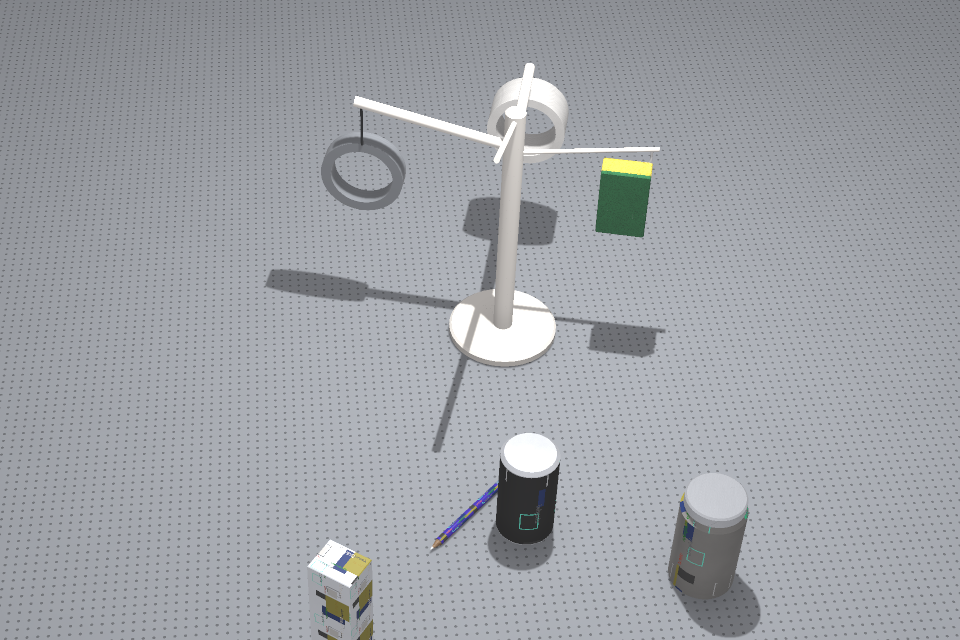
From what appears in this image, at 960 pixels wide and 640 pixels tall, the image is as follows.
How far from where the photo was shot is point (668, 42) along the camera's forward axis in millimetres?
2576

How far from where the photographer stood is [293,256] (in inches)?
84.89

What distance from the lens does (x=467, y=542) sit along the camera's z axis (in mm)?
1805

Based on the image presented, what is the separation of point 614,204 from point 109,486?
26.37 inches

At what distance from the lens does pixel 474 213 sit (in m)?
2.24

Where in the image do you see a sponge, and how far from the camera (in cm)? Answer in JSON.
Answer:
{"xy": [623, 197], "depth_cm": 185.2}

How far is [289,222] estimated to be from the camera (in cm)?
220.9

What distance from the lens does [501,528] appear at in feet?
5.92

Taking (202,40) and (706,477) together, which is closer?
(706,477)

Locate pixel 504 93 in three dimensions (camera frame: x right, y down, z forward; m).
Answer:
(0.031, -0.283, 2.001)

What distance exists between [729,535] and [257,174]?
3.095 feet

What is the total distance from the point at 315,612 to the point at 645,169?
63.7 cm

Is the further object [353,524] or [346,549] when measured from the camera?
[353,524]

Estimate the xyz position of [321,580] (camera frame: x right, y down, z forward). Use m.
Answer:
(-0.152, 0.250, 1.536)

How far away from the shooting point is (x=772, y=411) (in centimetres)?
197.5

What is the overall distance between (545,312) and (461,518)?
362mm

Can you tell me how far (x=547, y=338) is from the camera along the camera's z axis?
203.6cm

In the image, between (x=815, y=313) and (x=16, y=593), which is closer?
(x=16, y=593)
